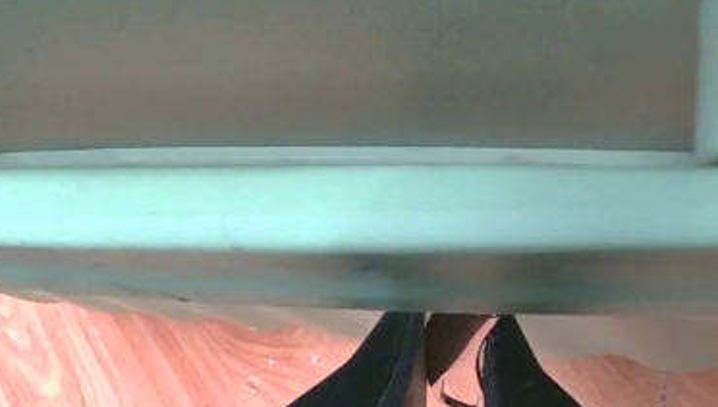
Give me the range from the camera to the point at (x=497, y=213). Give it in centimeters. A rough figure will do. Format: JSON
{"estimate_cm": 7}
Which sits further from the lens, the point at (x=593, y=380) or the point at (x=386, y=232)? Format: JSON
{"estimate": "point at (x=593, y=380)"}
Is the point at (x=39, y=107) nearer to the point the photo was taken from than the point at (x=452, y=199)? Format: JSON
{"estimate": false}
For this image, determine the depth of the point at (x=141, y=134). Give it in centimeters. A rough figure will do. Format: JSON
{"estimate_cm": 12}
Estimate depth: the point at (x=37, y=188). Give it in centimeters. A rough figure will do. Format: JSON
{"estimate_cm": 8}
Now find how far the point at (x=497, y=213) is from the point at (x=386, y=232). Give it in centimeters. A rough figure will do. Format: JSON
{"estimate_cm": 1}
